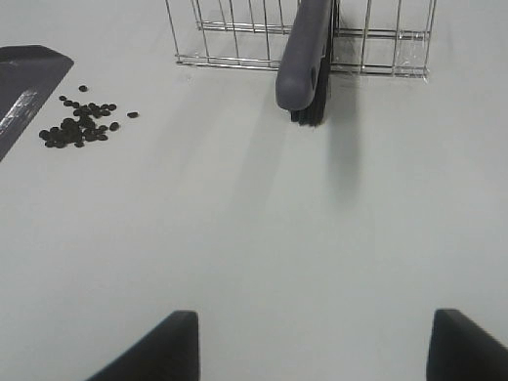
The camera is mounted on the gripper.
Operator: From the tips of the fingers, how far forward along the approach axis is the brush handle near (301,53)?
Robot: 27.6 cm
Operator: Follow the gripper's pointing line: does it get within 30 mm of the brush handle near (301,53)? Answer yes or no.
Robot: No
